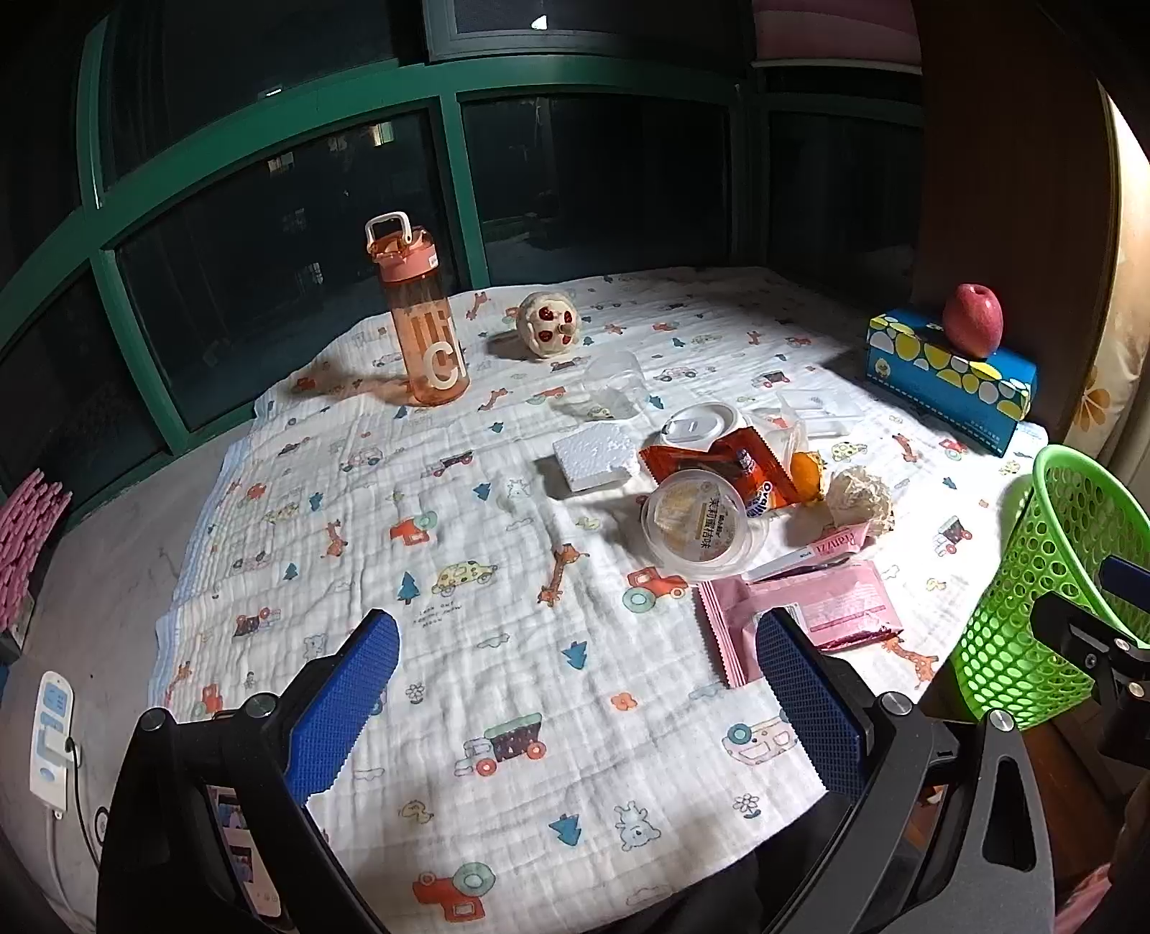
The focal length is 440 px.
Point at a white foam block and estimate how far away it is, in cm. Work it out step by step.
Pixel: (596, 455)
Opposite edges: (564, 473), (632, 441)
Span in the image = sqrt((632 - 564)**2 + (473 - 441)**2) = 75 px
True span ~ 6.4 cm
Depth = focal length * true span / span in the image = 440 * 6.4 / 75 = 37.5 cm
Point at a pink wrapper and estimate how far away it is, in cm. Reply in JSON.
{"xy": [840, 608], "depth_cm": 23.2}
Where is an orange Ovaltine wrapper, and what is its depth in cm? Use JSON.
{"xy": [740, 455], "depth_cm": 26.9}
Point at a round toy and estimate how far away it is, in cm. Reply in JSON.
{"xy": [548, 319], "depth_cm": 53.7}
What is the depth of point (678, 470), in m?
0.309
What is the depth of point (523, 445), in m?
0.428
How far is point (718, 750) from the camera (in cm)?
20.0
